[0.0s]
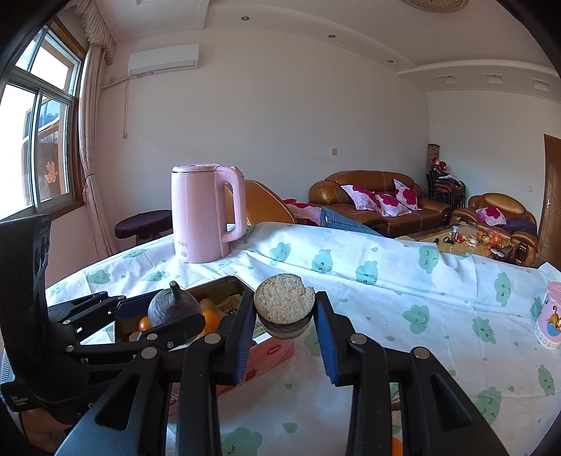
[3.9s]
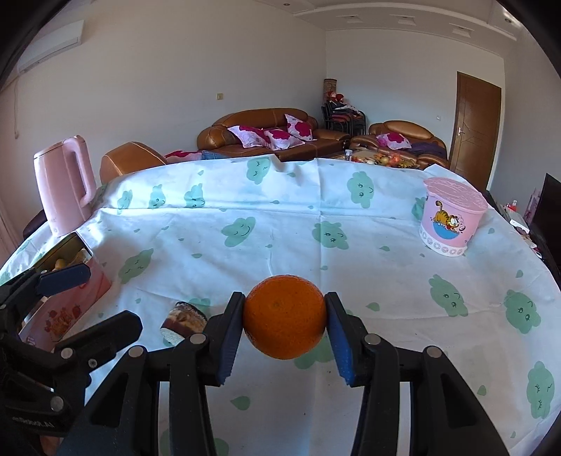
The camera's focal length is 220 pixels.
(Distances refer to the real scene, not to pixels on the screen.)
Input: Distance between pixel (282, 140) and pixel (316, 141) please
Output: 64.3 cm.
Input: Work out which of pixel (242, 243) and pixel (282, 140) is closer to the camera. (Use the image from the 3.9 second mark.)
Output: Pixel (242, 243).
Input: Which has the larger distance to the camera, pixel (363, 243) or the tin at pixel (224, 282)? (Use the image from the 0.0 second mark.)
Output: Pixel (363, 243).
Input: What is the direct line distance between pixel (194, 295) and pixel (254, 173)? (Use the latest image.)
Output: 23.7 cm.
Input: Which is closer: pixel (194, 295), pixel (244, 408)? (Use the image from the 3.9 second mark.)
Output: Pixel (244, 408).
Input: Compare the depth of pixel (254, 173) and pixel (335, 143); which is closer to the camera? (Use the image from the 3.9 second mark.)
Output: Pixel (254, 173).
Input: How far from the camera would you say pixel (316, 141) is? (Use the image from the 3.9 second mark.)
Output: 270.7 cm.
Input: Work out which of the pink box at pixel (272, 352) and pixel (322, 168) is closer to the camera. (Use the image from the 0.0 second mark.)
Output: The pink box at pixel (272, 352).
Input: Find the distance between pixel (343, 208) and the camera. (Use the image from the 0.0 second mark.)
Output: 214.1 cm.
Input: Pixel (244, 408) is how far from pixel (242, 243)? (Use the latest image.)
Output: 19.5 cm.
